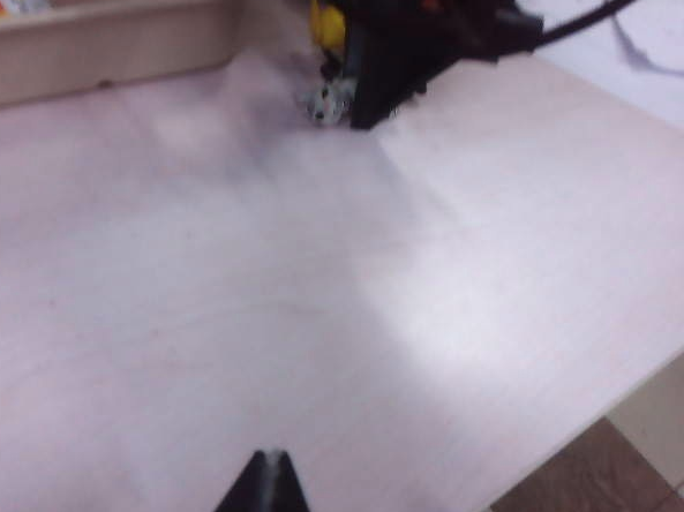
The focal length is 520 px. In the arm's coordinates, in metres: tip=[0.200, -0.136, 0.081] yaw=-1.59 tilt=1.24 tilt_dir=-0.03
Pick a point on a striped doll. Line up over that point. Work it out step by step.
Striped doll: at (329, 100)
Going straight down, the gripper lands: below the image
Error right in the image ≈ 0.010 m
Error up in the image ≈ 0.186 m
Image right, in the arm's axes = (cos(yaw), sin(yaw)) = (cos(-1.59), sin(-1.59)) = (-0.019, -1.000)
Image up, in the arm's axes = (-sin(yaw), cos(yaw)) = (1.000, -0.019)
Move = error right × image right + error up × image up = 0.010 × (-0.019, -1.000) + 0.186 × (1.000, -0.019) = (0.186, -0.014) m
New position = tip + move = (0.200, -0.136) + (0.186, -0.014) = (0.386, -0.150) m
Length of the move = √(0.186² + (-0.014)²) = 0.187 m
Lined up before the move (within 0.02 m)? 0.187 ≥ 0.02, so no
